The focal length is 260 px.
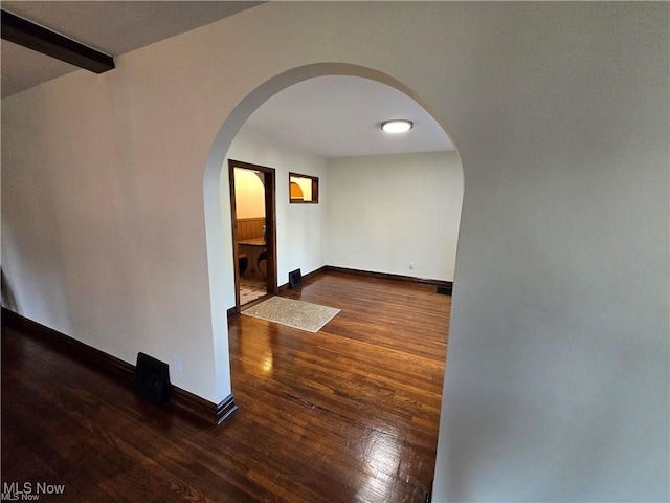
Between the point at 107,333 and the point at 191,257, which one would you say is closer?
the point at 191,257

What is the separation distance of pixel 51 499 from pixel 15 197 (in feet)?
8.80

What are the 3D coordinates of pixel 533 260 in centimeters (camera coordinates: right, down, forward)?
(68, 3, 89)

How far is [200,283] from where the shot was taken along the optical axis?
163 centimetres

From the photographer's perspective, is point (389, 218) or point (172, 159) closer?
point (172, 159)

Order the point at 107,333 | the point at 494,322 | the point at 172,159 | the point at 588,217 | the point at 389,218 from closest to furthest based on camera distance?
the point at 588,217 < the point at 494,322 < the point at 172,159 < the point at 107,333 < the point at 389,218

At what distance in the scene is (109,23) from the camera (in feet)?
4.31

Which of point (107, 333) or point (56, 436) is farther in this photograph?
point (107, 333)

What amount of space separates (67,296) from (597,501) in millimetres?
3727

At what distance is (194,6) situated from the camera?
3.90ft

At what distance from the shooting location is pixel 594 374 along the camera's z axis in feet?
2.80

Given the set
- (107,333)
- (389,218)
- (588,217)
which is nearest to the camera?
(588,217)

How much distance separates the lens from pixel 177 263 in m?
1.69

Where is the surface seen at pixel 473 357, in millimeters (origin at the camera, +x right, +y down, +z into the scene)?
(543, 416, 1017)

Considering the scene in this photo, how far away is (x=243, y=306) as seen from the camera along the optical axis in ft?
12.2

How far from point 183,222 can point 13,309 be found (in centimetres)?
318

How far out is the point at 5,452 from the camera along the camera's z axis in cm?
151

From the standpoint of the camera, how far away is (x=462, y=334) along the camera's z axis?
40.3 inches

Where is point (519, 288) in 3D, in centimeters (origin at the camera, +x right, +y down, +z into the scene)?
(65, 13, 91)

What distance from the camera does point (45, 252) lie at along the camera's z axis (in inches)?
95.7

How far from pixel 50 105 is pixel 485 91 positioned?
298cm

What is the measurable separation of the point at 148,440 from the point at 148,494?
361 millimetres

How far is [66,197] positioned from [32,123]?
70 centimetres
